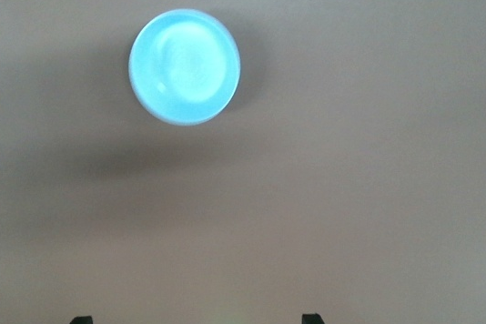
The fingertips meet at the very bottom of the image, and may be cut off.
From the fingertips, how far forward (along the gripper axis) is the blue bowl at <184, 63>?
Looks like 28.1 centimeters.
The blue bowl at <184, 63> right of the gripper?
Nope.
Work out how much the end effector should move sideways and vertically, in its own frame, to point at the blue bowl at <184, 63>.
Move 3.1 centimeters left and 18.4 centimeters up.
